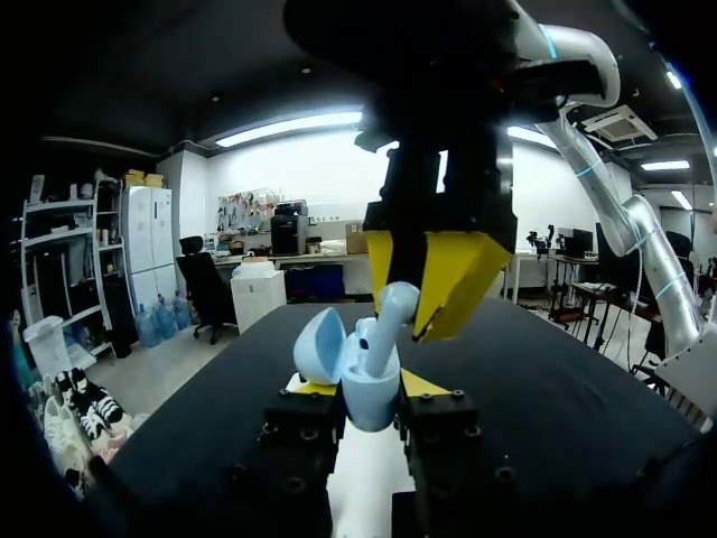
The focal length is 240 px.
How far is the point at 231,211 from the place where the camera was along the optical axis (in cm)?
298.4

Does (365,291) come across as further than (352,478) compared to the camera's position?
Yes

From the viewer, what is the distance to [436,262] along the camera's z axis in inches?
2.67

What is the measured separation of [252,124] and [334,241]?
216.6 cm

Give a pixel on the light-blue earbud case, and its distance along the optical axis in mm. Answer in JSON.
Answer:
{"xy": [368, 402], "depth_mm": 87}

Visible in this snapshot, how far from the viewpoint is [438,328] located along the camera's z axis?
0.07 m

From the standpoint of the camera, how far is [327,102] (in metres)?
2.26

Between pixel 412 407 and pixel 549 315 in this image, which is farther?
pixel 549 315

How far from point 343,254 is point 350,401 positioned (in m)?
2.37

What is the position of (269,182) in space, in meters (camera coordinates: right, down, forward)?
(-1.509, -1.434, 2.926)

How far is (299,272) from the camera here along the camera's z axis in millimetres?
2702

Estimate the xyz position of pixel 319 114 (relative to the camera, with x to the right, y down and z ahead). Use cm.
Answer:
(-65.2, -198.3, 223.2)

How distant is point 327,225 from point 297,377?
9.405ft

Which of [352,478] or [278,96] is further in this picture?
[278,96]

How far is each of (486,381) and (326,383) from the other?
272 millimetres

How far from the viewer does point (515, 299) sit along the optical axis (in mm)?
2628

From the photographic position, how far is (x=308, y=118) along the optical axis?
2.27 meters

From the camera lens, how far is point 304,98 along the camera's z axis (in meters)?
2.10
